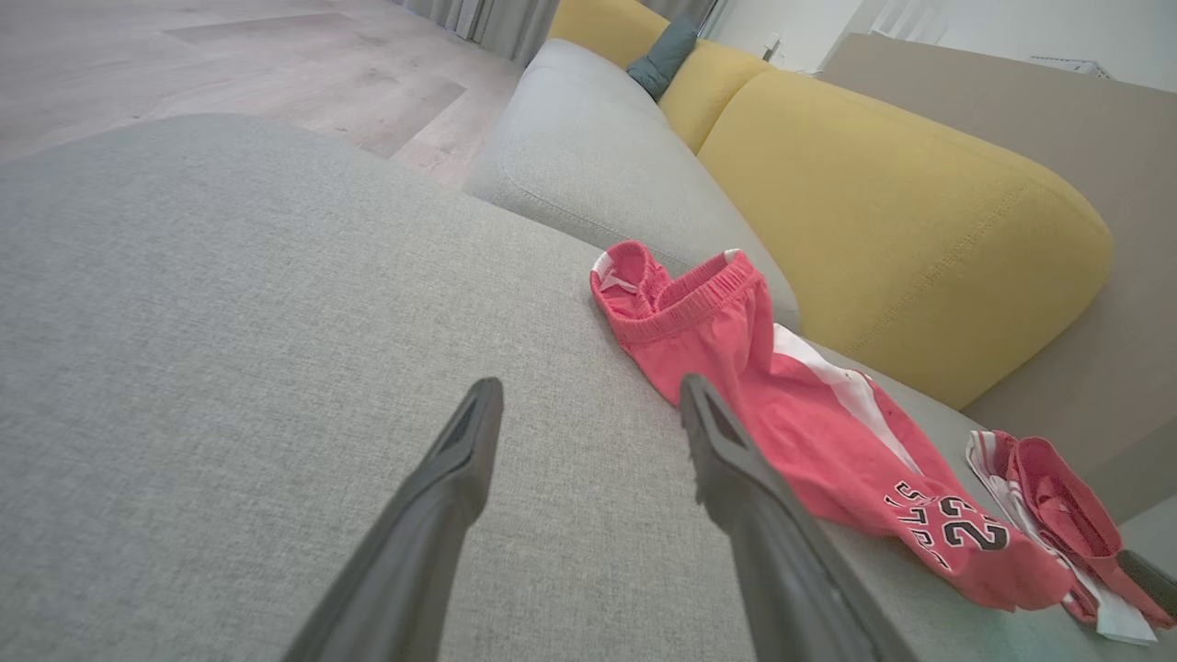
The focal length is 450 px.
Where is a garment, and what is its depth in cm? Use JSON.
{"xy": [860, 462], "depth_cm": 27.8}
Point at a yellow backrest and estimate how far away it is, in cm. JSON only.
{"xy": [938, 245], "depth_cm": 61.6}
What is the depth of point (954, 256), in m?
0.604
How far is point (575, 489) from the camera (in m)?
0.206
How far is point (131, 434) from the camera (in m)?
0.146
